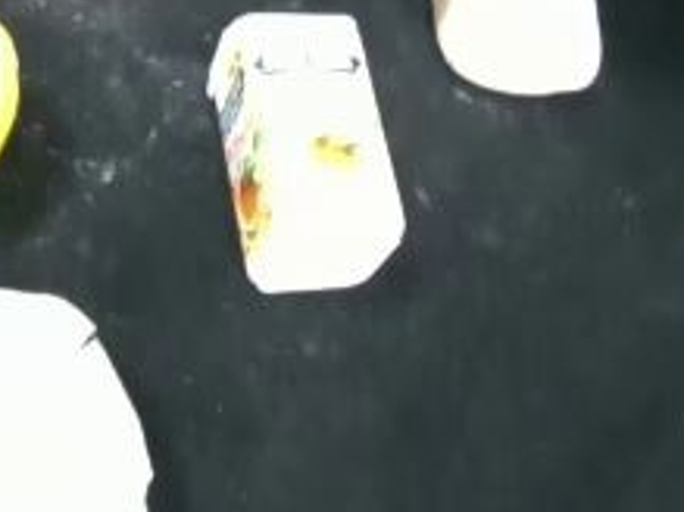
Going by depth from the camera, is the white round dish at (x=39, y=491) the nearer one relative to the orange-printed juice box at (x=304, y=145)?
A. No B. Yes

B

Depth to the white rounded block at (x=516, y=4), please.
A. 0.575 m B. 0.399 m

B

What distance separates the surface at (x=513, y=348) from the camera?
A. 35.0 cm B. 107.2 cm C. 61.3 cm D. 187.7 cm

A

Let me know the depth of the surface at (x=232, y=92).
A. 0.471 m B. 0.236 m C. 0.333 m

C

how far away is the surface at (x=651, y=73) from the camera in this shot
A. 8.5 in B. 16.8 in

B

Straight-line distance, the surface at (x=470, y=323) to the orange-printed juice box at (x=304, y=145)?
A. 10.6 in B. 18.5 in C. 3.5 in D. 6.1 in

C

